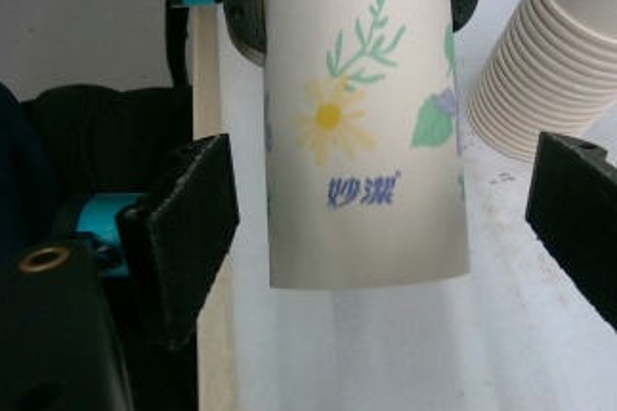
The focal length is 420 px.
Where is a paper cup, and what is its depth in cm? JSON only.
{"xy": [367, 230], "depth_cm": 8.9}
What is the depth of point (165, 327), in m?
0.069
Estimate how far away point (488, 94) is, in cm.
24.4
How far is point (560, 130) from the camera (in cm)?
23.1
